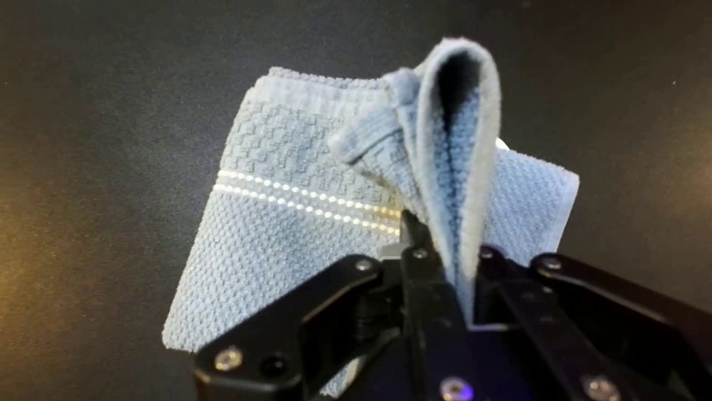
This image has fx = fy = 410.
the blue towel at (300,240) camera range ... 0.218 metres.
measured depth of the surface at (617,284) ... 0.111 metres.
the surface at (452,35) camera range ... 0.295 metres.
nearest to cam (the surface at (115,71)|the surface at (294,240)) ... The surface at (294,240).
the surface at (348,25) distance to camera ... 0.300 metres.
the surface at (394,214) depth estimate ... 0.219 metres.
d(the surface at (294,240), the blue towel at (300,240)) ... 0.003 metres.
viewer distance to the surface at (459,37) ... 0.294 metres.
